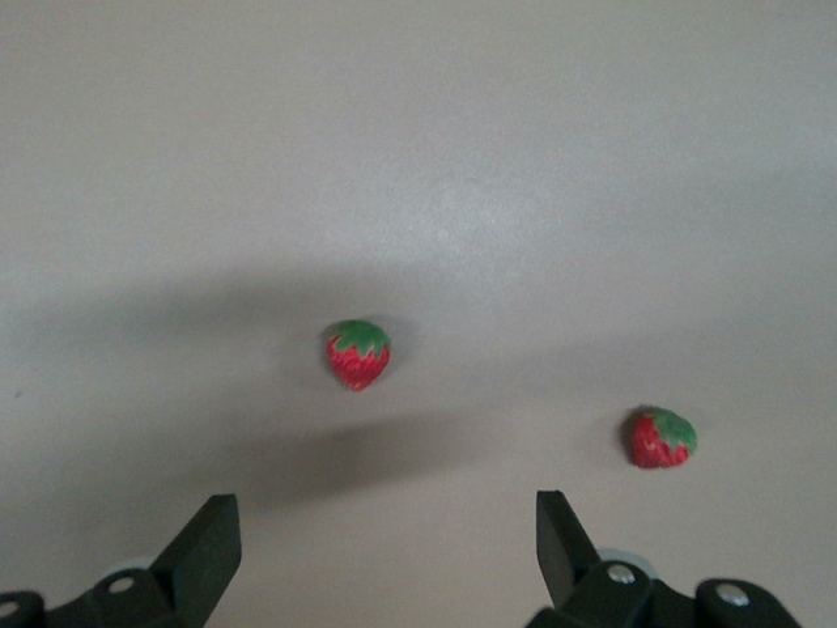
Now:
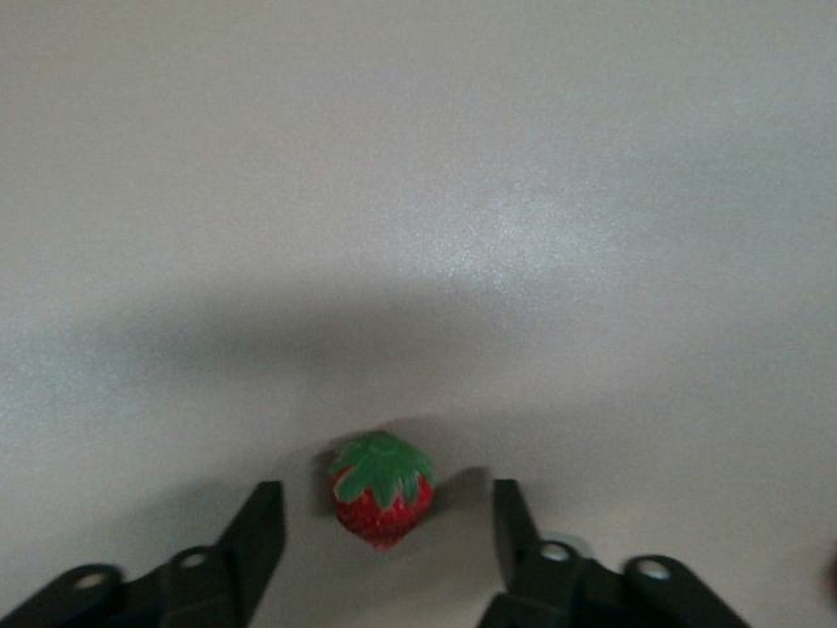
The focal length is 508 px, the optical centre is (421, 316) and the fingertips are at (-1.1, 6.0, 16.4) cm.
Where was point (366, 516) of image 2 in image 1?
[351, 360]
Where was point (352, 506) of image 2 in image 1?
[343, 354]
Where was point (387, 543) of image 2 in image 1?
[361, 385]
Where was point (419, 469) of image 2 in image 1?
[383, 340]
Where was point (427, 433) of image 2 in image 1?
[389, 324]
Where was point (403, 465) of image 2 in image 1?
[375, 335]
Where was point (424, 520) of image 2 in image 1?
[384, 374]
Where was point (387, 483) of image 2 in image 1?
[365, 344]
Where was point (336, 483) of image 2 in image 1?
[334, 342]
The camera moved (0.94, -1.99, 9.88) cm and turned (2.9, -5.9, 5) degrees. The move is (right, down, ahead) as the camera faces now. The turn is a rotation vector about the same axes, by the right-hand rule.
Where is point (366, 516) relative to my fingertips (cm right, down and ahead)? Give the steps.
Match in image 1: (351, 360)
Lens distortion: small
Corrected for the turn = (351, 360) rotated by (-2.9, 5.9, -5) degrees = (409, 389)
Parallax in y = 389 - 516 = -127 px
Pixels from centre = 389 - 316 = 73 px
Depth = (focal length × move down - pixels from centre × move ahead) / parallax = (508 × (-1.99) - 73 × 9.88) / (-127) = (-1010.92 - 721.24) / (-127) = -1732.16 / (-127) = 13.6 cm
Right of the camera = (x - centre x) × depth / focal length = (366 - 421) × 13.6 / 508 = -1.5 cm
Down from the camera = (y - centre y) × depth / focal length = (516 - 316) × 13.6 / 508 = 5.4 cm
From the fingertips = (right, down, depth) - fingertips = (-1.5, 5.4, 13.6) - (-1.1, 6.0, 16.4) = (-0.4, -0.6, -2.8) cm
Would the fingertips close on that exact spot? maybe
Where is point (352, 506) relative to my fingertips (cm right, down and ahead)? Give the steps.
Match in image 1: (343, 354)
Lens distortion: small
Corrected for the turn = (343, 354) rotated by (-2.9, 5.9, -5) degrees = (400, 384)
Parallax in y = 384 - 506 = -122 px
Pixels from centre = 384 - 316 = 68 px
Depth = (focal length × move down - pixels from centre × move ahead) / parallax = (508 × (-1.99) - 68 × 9.88) / (-122) = (-1010.92 - 671.84) / (-122) = -1682.76 / (-122) = 13.8 cm
Right of the camera = (x - centre x) × depth / focal length = (352 - 421) × 13.8 / 508 = -1.9 cm
Down from the camera = (y - centre y) × depth / focal length = (506 - 316) × 13.8 / 508 = 5.2 cm
From the fingertips = (right, down, depth) - fingertips = (-1.9, 5.2, 13.8) - (-1.1, 6.0, 16.4) = (-0.8, -0.8, -2.6) cm
Would the fingertips close on that exact spot? maybe
